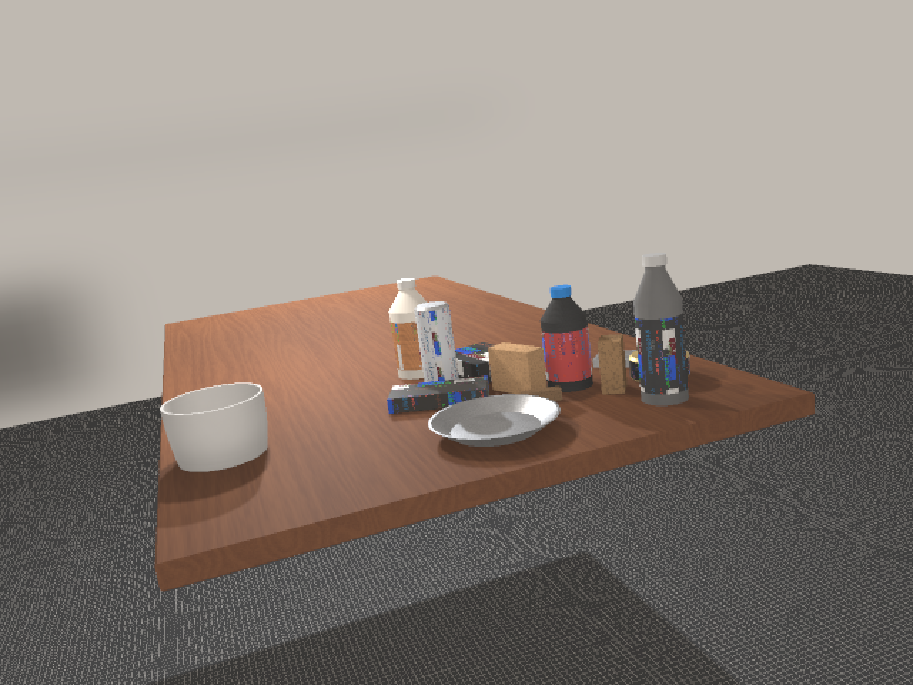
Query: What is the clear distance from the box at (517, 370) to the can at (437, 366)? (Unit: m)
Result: 0.06 m
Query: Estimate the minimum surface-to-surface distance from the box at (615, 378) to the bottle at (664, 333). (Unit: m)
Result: 0.03 m
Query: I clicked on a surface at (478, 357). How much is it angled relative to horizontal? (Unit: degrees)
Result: 1°
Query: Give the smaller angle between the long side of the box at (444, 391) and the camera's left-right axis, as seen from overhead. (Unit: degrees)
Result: 3°
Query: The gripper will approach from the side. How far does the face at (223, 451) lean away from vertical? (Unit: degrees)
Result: 8°
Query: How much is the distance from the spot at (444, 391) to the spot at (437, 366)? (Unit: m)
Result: 0.07 m
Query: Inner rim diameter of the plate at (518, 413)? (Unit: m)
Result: 0.16 m
